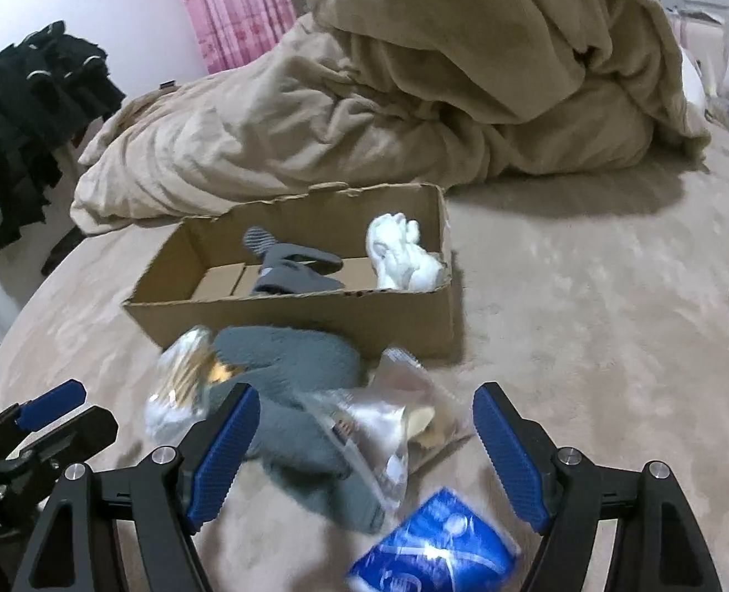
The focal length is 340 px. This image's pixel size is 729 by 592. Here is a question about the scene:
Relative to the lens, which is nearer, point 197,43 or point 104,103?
point 104,103

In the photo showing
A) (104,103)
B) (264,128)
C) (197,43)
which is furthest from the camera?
(197,43)

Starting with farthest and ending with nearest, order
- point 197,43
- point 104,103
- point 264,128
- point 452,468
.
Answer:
point 197,43 → point 104,103 → point 264,128 → point 452,468

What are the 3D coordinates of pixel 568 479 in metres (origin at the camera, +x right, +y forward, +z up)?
(0.048, 0.062, -0.044)

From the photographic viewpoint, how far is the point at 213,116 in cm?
40.7

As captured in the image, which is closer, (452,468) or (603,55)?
(452,468)

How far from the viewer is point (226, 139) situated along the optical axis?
0.39 meters

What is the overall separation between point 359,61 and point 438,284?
0.31 m

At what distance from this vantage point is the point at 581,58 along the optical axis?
264 millimetres

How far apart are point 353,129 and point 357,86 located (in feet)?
0.21

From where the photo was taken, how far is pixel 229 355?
0.660 feet

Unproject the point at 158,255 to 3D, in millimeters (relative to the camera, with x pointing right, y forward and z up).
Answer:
(-189, 272, 38)

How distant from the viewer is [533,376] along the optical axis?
19.2cm

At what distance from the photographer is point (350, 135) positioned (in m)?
0.35

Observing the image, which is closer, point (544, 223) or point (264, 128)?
point (544, 223)

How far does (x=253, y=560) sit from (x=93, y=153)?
90.4 centimetres

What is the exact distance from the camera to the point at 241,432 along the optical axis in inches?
3.81

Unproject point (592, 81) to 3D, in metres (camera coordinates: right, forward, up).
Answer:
(0.277, 0.285, 0.262)

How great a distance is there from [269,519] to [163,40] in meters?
3.06

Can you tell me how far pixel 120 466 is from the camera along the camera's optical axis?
0.649 feet

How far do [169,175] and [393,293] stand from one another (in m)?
0.47

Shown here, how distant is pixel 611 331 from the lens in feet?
0.64

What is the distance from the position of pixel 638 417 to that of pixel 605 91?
386 millimetres
